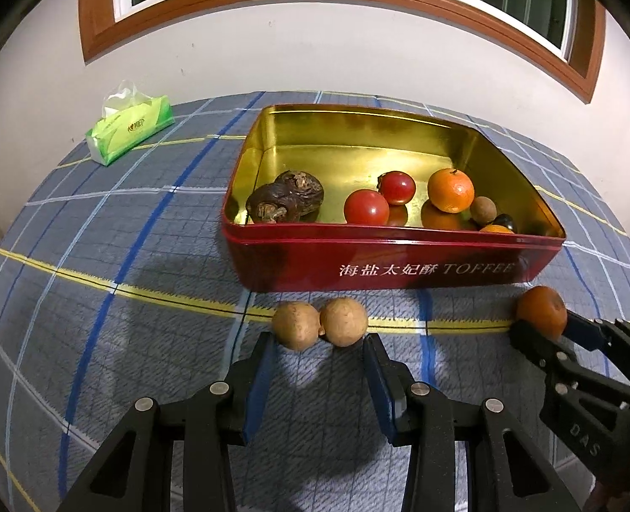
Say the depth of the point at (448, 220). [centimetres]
19.5 centimetres

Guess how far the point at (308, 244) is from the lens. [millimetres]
118 millimetres

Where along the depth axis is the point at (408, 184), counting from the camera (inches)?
7.3 inches

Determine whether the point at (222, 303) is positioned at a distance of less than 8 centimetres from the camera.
no

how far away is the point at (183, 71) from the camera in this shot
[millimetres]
460 millimetres

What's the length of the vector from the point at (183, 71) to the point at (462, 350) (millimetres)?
739 millimetres

